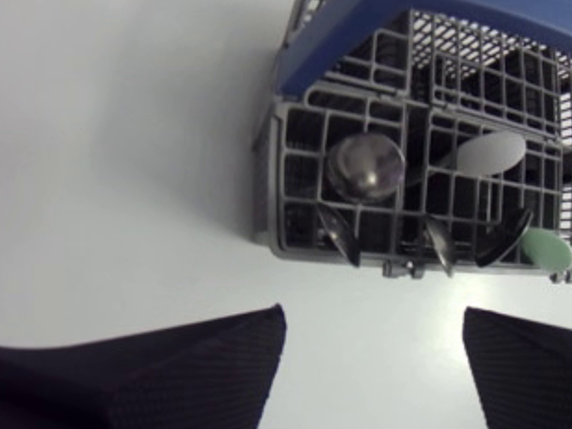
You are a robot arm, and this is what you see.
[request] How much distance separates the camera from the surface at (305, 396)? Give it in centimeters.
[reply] Approximately 28.4 centimeters.
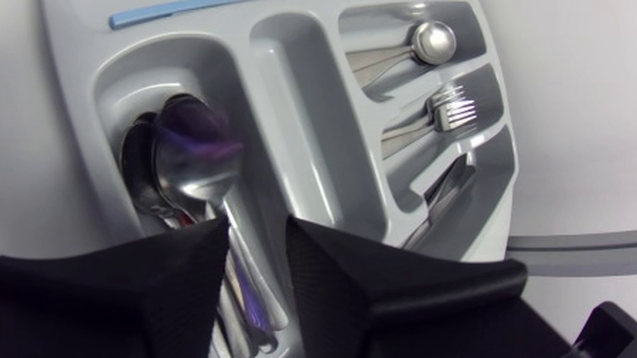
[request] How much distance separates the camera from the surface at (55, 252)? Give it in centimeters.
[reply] Approximately 10.2 centimeters.
